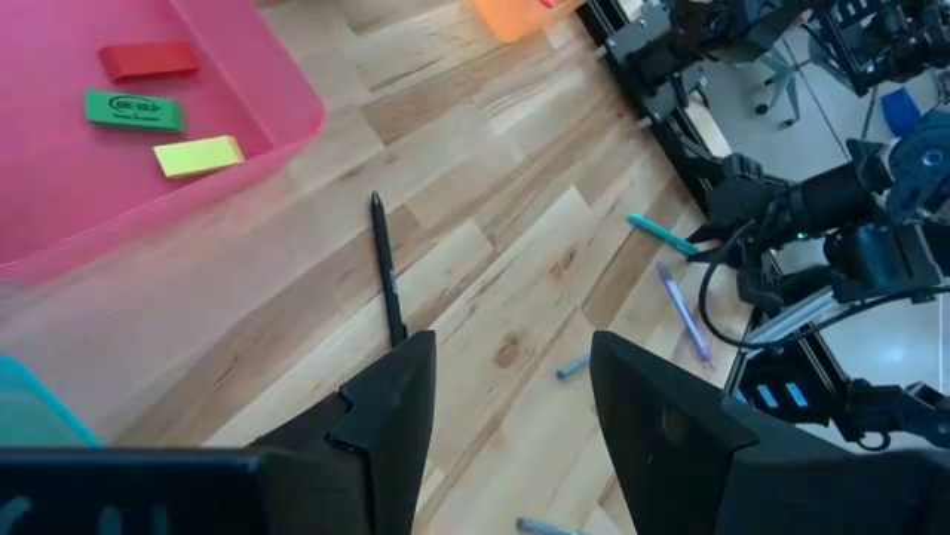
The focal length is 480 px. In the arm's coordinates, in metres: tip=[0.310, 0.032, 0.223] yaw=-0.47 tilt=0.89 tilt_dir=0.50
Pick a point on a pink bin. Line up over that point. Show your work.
Pink bin: at (86, 193)
Spot straight below the gripper: (272, 412)
Error right in the picture ≈ -0.117 m
Error up in the picture ≈ 0.114 m
Picture right, in the arm's axes = (cos(yaw), sin(yaw)) = (cos(-0.47), sin(-0.47)) = (0.892, -0.453)
Picture up, in the arm's axes = (-sin(yaw), cos(yaw)) = (0.453, 0.892)
Move = error right * picture right + error up * picture up = -0.117 * (0.892, -0.453) + 0.114 * (0.453, 0.892) = (-0.053, 0.155) m
Goal = tip + move = (0.310, 0.032) + (-0.053, 0.155) = (0.257, 0.187) m
Length of the move = sqrt((-0.053)^2 + 0.155^2) = 0.164 m
Lined up before moving (within 0.02 m)? 0.164 >= 0.02, so no
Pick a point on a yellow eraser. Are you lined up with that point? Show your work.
Yellow eraser: at (189, 158)
Spot straight below the gripper: (272, 412)
Error right in the picture ≈ -0.073 m
Error up in the picture ≈ 0.149 m
Picture right, in the arm's axes = (cos(yaw), sin(yaw)) = (cos(-0.47), sin(-0.47)) = (0.892, -0.453)
Picture up, in the arm's axes = (-sin(yaw), cos(yaw)) = (0.453, 0.892)
Move = error right * picture right + error up * picture up = -0.073 * (0.892, -0.453) + 0.149 * (0.453, 0.892) = (0.002, 0.166) m
Goal = tip + move = (0.310, 0.032) + (0.002, 0.166) = (0.312, 0.198) m
Length of the move = sqrt(0.002^2 + 0.166^2) = 0.166 m
Lined up (within 0.02 m)? 0.166 >= 0.02, so no
